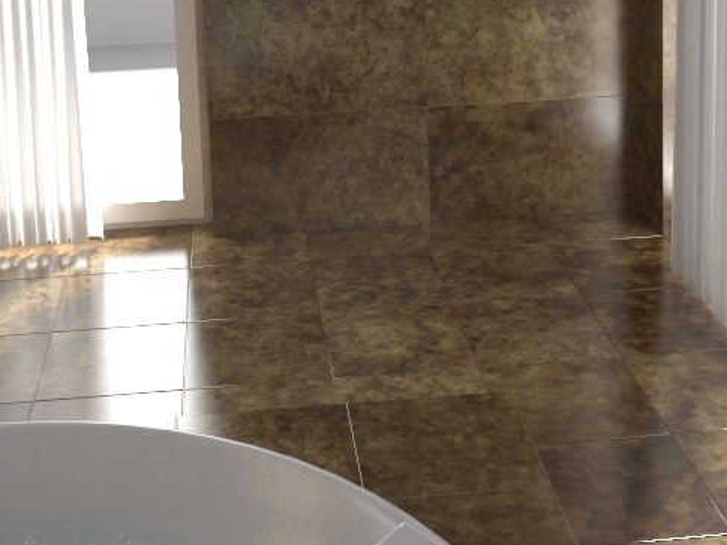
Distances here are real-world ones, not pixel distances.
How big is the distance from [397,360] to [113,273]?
0.93 m

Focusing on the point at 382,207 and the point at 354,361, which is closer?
the point at 354,361

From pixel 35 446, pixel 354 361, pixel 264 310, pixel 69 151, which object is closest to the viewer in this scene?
pixel 35 446

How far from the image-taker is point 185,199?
395 cm

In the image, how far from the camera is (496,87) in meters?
3.81

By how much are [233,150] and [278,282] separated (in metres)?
0.44

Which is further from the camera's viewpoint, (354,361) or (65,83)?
(65,83)

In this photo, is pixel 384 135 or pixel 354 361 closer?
pixel 354 361

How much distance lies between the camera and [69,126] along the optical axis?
3.65 meters

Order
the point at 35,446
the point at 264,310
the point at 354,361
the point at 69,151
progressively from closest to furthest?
the point at 35,446
the point at 354,361
the point at 264,310
the point at 69,151

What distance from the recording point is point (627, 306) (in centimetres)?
342

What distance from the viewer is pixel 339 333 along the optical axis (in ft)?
10.9

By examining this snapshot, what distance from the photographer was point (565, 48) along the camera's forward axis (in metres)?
3.78

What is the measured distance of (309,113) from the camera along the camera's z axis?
3776mm

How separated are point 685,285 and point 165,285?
135cm

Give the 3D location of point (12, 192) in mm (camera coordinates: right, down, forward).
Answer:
(-990, -218, 3734)

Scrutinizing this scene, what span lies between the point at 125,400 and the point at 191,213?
1007mm

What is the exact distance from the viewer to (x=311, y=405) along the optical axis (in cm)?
302

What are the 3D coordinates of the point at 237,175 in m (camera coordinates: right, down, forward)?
(-0.36, -0.27, 3.83)

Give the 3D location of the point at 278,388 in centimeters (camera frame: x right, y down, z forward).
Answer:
(-19, 25, 309)

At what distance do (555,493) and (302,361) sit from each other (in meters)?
0.88

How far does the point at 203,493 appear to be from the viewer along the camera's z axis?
2475 millimetres

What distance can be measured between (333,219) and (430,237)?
291 mm
